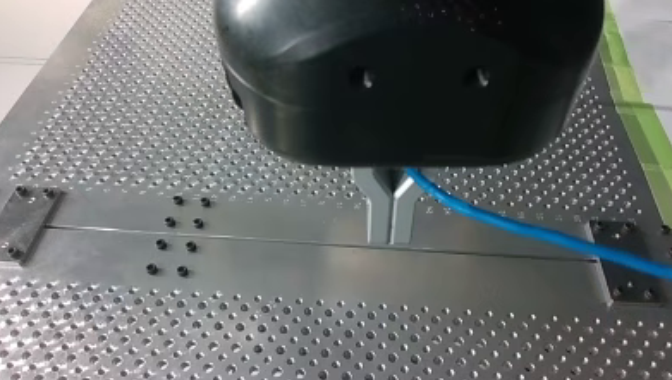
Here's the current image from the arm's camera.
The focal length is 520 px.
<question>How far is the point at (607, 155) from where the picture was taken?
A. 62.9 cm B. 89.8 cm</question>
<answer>A</answer>
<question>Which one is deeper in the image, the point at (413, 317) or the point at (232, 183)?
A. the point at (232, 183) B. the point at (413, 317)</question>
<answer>A</answer>
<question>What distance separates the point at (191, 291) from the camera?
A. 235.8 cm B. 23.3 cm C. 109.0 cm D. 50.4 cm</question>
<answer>D</answer>
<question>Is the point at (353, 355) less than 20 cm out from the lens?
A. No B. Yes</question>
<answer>A</answer>
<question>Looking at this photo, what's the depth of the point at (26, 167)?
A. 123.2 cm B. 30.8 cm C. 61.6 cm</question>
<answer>C</answer>
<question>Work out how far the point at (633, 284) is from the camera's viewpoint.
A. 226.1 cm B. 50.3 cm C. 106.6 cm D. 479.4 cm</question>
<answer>B</answer>
